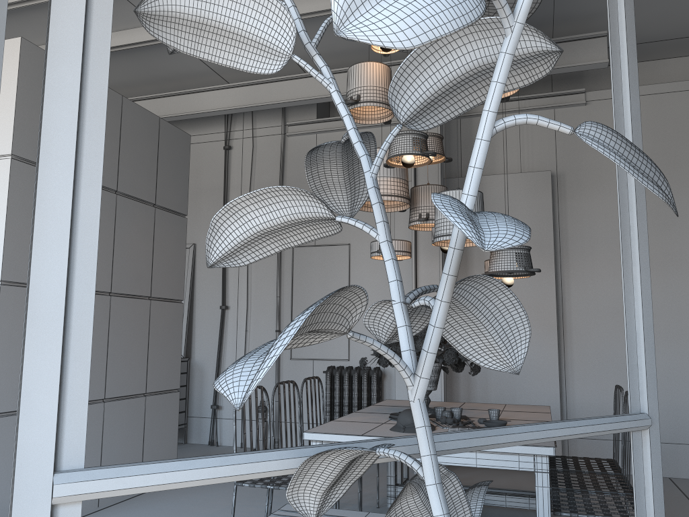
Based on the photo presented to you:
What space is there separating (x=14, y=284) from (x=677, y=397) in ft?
18.8

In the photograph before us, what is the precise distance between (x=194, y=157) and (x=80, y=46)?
752 centimetres

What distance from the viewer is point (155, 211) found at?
5287 millimetres

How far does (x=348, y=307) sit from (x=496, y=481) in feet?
18.4

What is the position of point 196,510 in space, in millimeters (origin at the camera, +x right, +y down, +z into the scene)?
(-1101, 1870, 4427)

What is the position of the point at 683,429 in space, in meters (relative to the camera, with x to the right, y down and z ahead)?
(3.19, 1.61, 5.62)

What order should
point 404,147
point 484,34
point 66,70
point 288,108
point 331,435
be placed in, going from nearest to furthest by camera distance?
point 484,34
point 66,70
point 331,435
point 404,147
point 288,108

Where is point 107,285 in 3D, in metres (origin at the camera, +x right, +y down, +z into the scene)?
(-1.86, 0.21, 4.67)

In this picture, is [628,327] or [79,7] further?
[628,327]

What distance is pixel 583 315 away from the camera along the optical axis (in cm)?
602

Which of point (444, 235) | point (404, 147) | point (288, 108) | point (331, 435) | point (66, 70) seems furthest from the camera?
point (288, 108)

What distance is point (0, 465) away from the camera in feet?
12.1

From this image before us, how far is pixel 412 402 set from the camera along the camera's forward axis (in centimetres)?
38

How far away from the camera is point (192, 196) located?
7.65 m

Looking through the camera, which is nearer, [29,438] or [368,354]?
[29,438]

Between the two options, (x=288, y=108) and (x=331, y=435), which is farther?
(x=288, y=108)

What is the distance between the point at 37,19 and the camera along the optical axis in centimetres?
580

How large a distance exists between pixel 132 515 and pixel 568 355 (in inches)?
167

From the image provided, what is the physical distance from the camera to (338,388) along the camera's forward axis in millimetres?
6390

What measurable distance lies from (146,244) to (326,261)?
92.6 inches

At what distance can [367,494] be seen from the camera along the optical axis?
4.92 meters

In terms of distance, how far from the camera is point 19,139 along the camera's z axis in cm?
392

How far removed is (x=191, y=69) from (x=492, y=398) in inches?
194
